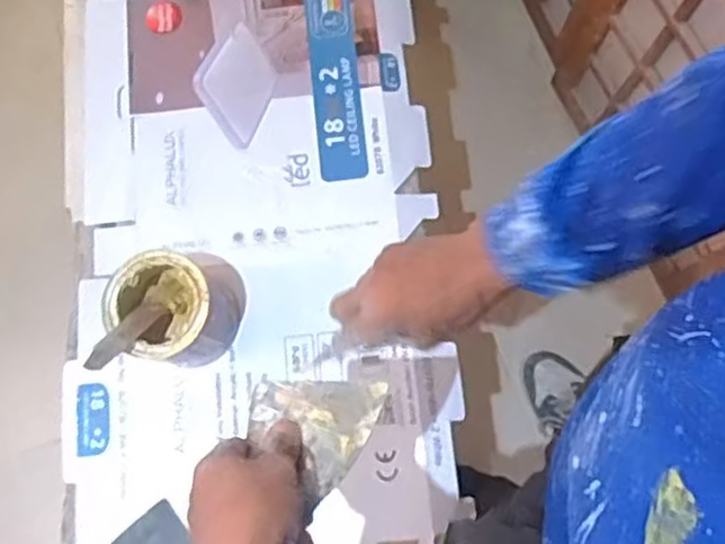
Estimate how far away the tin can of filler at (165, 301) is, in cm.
83.4
